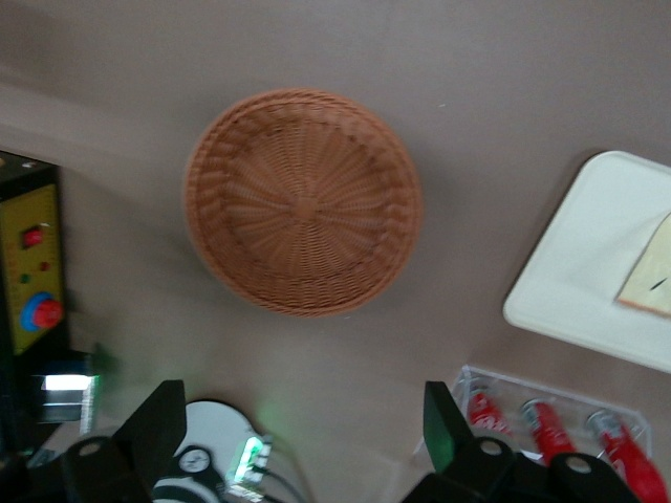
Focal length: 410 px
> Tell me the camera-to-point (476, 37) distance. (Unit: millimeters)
That's 457 mm.
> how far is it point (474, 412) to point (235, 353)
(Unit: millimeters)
Somewhere around 389 mm.
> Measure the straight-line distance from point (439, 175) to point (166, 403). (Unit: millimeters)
~463 mm
